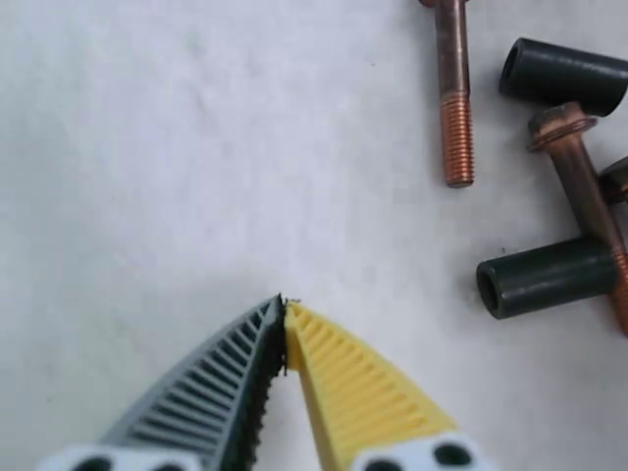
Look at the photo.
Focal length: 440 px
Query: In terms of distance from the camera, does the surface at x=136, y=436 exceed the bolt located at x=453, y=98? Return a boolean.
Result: false
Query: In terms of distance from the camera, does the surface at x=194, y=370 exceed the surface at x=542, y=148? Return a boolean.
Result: false
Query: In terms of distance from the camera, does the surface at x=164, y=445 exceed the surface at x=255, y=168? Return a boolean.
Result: false
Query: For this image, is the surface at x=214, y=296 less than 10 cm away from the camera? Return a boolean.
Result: false
